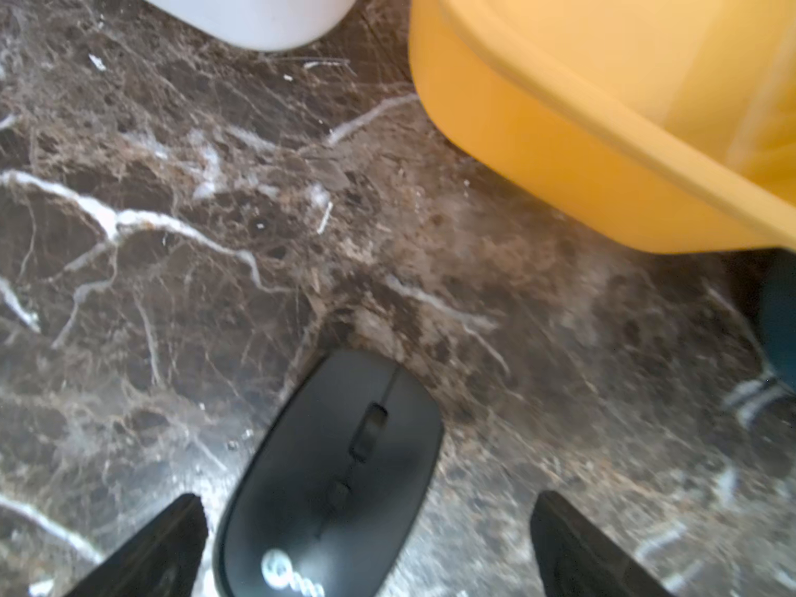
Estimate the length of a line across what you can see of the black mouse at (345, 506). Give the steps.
Real span ≈ 6.3 cm
Endpoints: (254, 457), (404, 538)
Apparent span = √((404 - 254)² + (538 - 457)²) = 170 px
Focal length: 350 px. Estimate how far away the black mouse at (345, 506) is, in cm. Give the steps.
Depth = focal length · real span / apparent span = 350 · 6.3 / 170 = 13.0 cm
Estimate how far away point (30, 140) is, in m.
0.134
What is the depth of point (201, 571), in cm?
13.5
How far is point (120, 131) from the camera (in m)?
0.135
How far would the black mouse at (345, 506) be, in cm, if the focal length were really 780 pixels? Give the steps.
Depth = focal length · real span / apparent span = 780 · 6.3 / 170 = 28.9 cm
